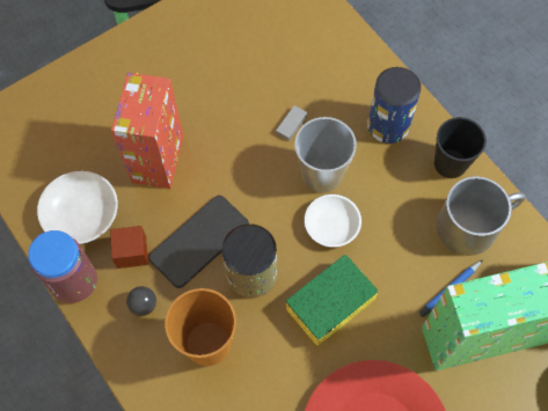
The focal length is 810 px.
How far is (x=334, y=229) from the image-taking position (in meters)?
1.204

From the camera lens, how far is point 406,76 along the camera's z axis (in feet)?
3.842

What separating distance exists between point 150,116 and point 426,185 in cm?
43.5

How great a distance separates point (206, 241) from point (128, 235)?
116 mm

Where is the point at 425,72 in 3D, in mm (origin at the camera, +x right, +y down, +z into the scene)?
(416, -365, 2220)

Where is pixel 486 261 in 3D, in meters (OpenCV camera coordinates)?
(0.313, 0.082, 1.187)

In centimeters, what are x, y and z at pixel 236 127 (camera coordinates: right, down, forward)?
(-5.9, -12.2, 127.8)

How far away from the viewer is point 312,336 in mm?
1122

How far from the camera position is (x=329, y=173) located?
1141 mm

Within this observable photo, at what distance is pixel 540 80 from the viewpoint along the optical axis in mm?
2207

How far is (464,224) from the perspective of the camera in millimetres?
1206

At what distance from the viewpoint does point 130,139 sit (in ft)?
3.620

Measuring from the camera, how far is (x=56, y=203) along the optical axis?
1219mm

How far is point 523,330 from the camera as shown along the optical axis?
99.8cm
